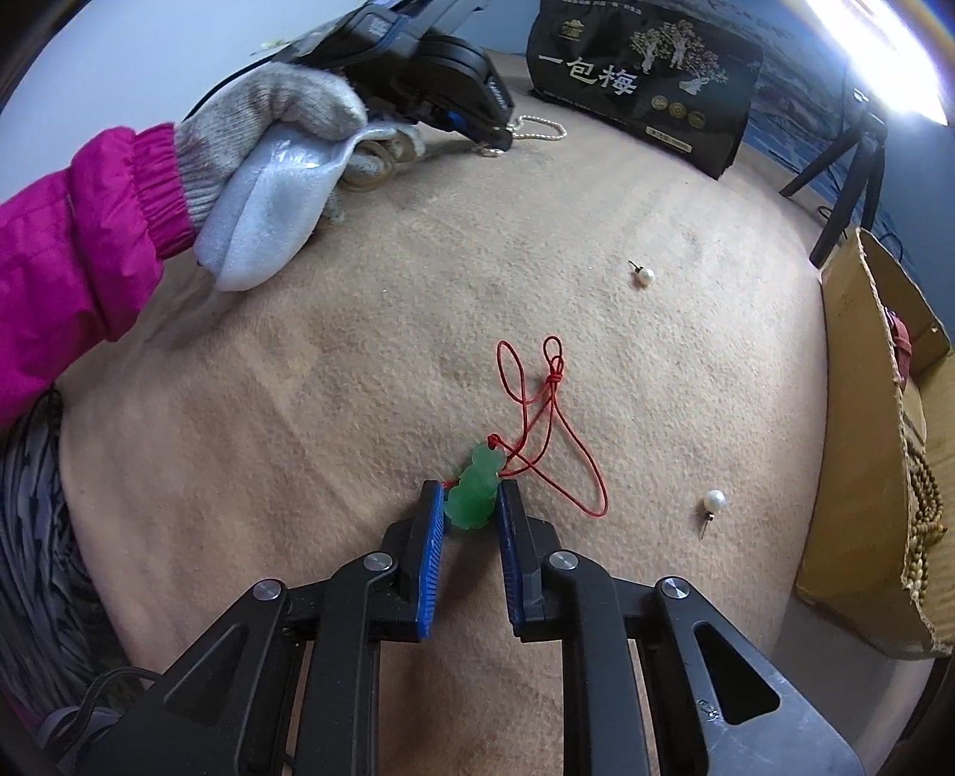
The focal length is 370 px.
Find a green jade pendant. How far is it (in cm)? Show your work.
Pixel: (469, 507)
Endpoints: (461, 528), (488, 447)
Size in pixels = √((488 − 461)² + (528 − 447)²) = 85 px
Actual size ≈ 2.9 cm
Depth = focal length × actual size ÷ size in pixels = 370 × 2.9 ÷ 85 = 12.6 cm
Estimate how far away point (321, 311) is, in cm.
16.2
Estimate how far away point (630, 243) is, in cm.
18.0
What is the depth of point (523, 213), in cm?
19.1
